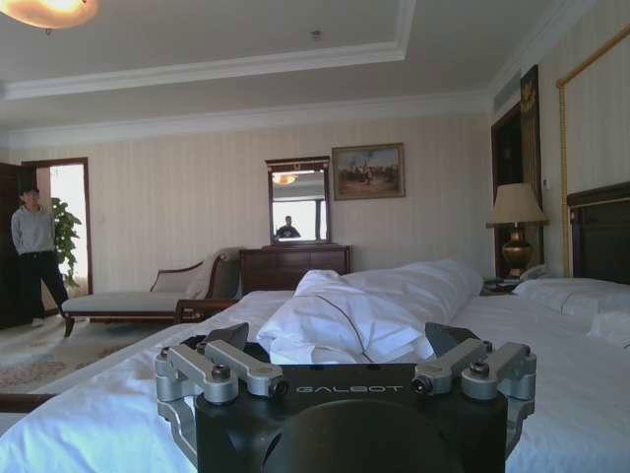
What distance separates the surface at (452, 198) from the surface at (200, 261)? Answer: 3.0 m
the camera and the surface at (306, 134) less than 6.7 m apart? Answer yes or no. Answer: yes
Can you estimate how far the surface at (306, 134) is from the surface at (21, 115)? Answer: 3.3 m
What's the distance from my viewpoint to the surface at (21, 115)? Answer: 4.4 m
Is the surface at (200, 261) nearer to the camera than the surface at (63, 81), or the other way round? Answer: the surface at (63, 81)
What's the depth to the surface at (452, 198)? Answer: 4.2 m
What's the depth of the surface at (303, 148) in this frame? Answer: 4.5 m
